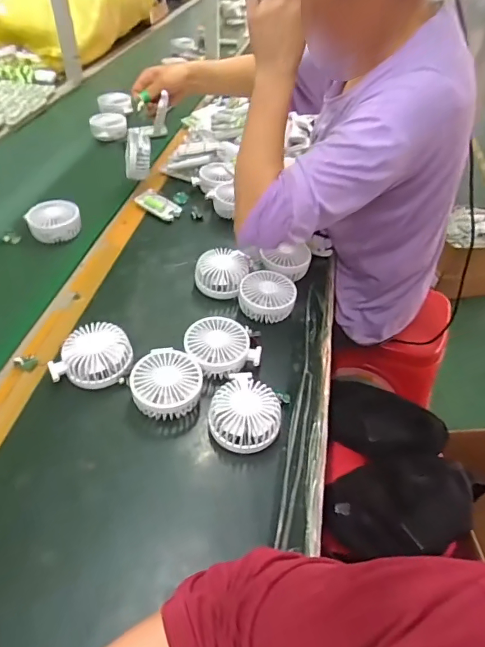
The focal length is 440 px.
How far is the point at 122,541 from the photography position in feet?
1.567

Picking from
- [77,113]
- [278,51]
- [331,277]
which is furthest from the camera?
[77,113]

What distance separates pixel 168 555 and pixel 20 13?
1.763m

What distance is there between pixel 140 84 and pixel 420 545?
946mm

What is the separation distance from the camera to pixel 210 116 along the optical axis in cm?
116.1

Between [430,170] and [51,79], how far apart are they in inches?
50.26

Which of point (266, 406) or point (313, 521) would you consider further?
point (266, 406)

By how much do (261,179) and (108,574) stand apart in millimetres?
523

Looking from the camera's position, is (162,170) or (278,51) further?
(162,170)

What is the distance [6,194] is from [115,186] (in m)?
0.233

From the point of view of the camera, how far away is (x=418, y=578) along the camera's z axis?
0.720ft

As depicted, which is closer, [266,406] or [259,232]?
[266,406]

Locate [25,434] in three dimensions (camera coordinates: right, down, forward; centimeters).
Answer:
(-26.0, 13.3, 52.6)

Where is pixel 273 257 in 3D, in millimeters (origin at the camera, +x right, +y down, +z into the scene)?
(53, -113, 750)

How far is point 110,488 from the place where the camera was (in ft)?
1.665

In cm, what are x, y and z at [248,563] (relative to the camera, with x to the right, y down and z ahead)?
(0.5, 20.0, 36.6)

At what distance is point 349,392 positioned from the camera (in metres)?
0.868

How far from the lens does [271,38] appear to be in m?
0.595

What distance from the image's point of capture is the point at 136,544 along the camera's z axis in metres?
0.480

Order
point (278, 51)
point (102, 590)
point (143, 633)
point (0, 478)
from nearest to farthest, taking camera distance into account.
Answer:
point (143, 633)
point (102, 590)
point (0, 478)
point (278, 51)

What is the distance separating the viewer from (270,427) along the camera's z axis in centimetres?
51.8

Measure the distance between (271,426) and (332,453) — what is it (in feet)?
1.176

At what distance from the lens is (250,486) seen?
51.1 centimetres
